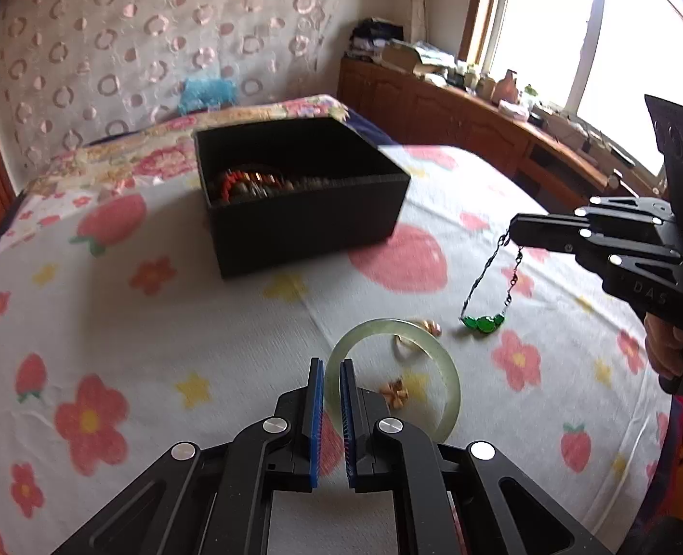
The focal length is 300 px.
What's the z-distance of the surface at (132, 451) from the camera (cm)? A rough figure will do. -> It's roughly 10 cm from the lens.
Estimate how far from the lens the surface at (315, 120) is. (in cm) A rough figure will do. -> About 24 cm from the camera.
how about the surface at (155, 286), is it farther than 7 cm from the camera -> Yes.
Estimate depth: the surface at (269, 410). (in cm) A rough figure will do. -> That's 13 cm.
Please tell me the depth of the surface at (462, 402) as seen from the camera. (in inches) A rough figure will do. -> Maybe 6 in.
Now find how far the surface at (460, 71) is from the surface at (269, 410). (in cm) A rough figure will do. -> Close to 197 cm.
